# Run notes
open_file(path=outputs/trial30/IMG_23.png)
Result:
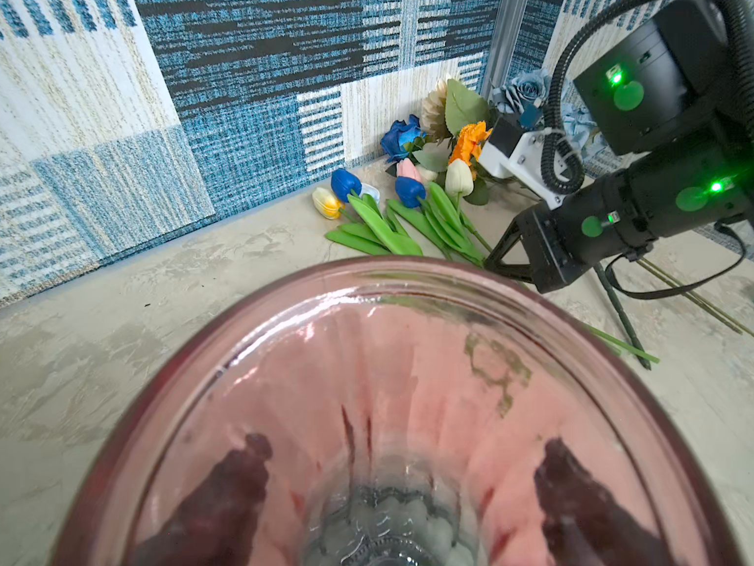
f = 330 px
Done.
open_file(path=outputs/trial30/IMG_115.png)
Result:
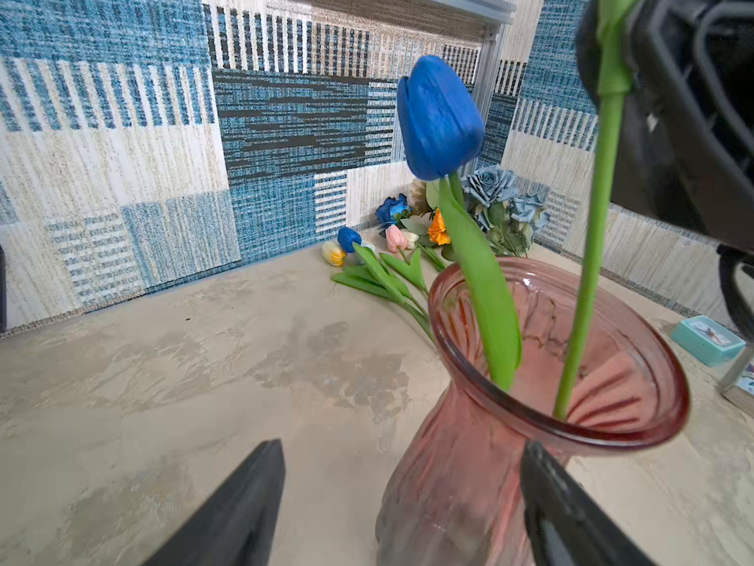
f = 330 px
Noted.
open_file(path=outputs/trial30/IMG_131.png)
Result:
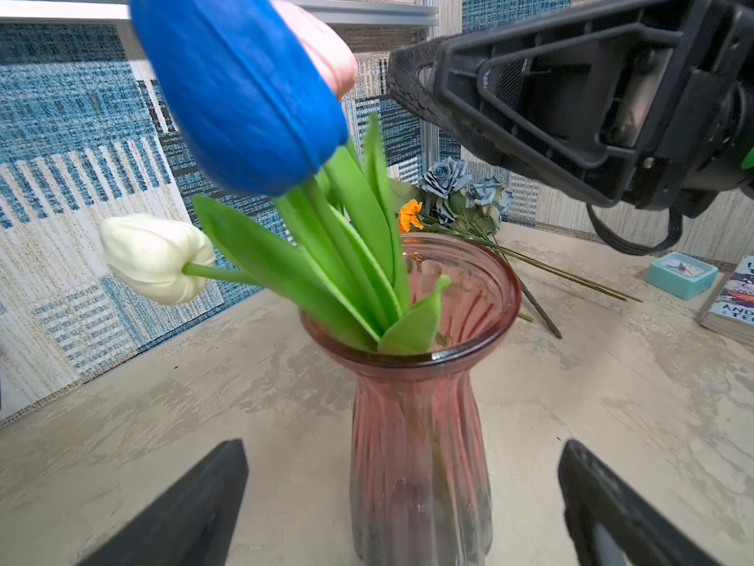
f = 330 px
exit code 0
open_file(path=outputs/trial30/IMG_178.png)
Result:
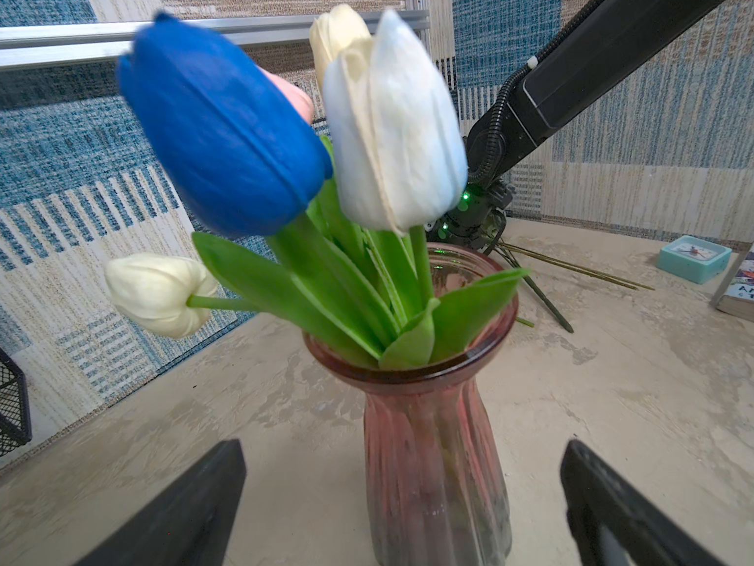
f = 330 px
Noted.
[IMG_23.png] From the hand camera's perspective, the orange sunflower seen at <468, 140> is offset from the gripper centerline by 3.6 cm up.
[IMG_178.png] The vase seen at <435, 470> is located 8.8 cm from the end effector's fingertips.
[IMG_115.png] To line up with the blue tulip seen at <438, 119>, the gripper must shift right.
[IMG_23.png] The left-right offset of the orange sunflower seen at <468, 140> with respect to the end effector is 9.8 cm to the right.
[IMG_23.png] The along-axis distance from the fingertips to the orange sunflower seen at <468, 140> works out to 39.5 cm.
